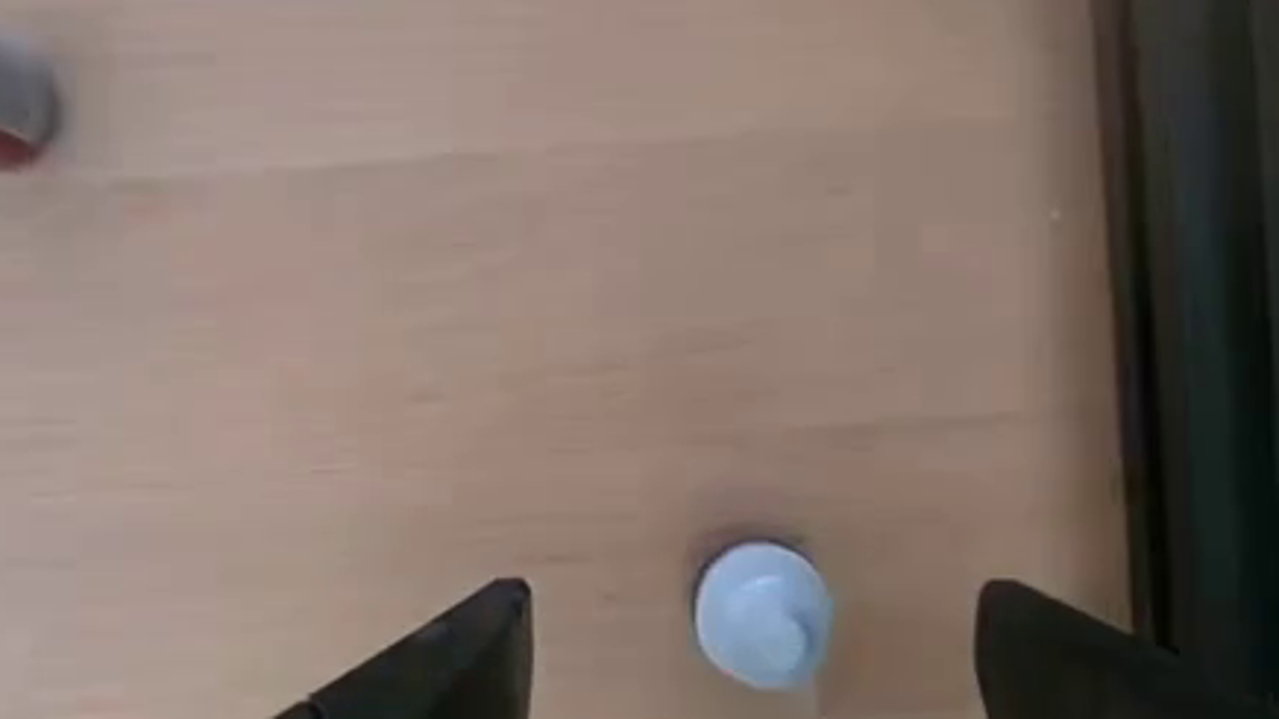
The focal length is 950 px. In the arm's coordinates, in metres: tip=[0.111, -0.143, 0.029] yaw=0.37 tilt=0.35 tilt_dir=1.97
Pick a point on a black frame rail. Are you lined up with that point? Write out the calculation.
Black frame rail: pixel (1215, 324)
Where the gripper would land: (767, 610)
Offset right in the picture ~ 0.066 m
Offset up in the picture ~ 0.040 m
Picture right, in the arm's axes = (cos(yaw), sin(yaw)) = (cos(0.37), sin(0.37)) = (0.932, 0.362)
Picture up, in the arm's axes = (-sin(yaw), cos(yaw)) = (-0.362, 0.932)
Move = offset right * picture right + offset up * picture up = 0.066 * (0.932, 0.362) + 0.040 * (-0.362, 0.932) = (0.047, 0.061) m
New position = tip + move = (0.111, -0.143) + (0.047, 0.061) = (0.158, -0.082) m
Distance to move = sqrt(0.047**2 + 0.061**2) = 0.077 m
Lined up (within 0.02 m)? 0.077 >= 0.02, so no
